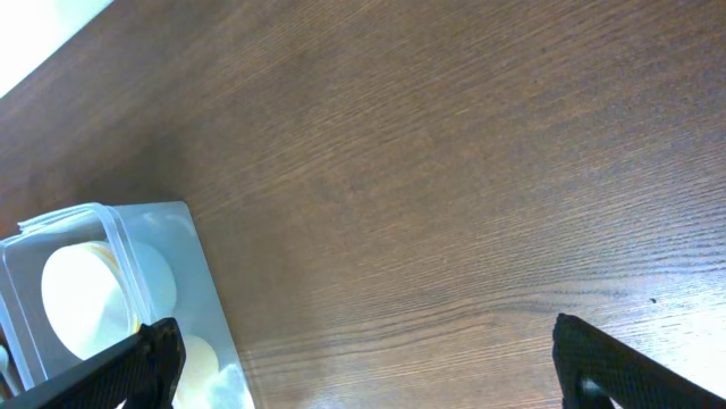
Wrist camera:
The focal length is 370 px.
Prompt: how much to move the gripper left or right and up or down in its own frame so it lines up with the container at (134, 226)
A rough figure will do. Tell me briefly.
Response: Move 20 cm left and 8 cm down.

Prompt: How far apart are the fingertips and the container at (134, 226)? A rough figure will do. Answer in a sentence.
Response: The separation between the fingertips and the container at (134, 226) measures 29 cm.

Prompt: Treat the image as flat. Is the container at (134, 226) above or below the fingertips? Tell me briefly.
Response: In the image, the container at (134, 226) is above the fingertips.

